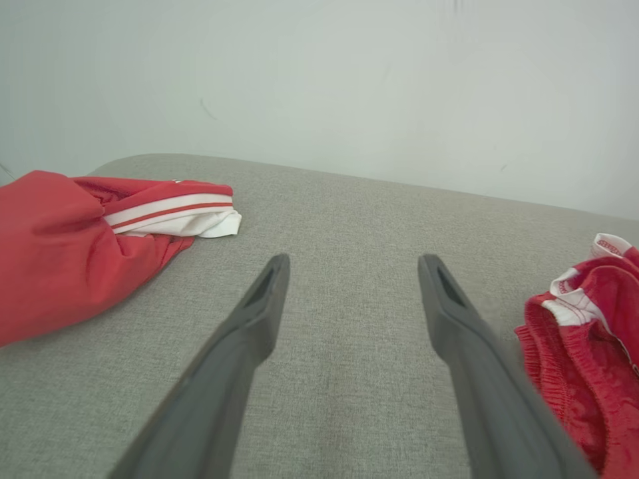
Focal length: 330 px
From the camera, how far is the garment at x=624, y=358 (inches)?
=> 7.1 inches.
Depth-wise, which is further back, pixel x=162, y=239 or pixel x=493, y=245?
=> Pixel x=493, y=245 is further.
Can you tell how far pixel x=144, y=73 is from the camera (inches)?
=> Approximately 21.8 inches.
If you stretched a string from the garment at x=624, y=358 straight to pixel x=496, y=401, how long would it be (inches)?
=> Close to 7.9 inches.
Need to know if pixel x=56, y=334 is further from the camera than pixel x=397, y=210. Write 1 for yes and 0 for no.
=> 0
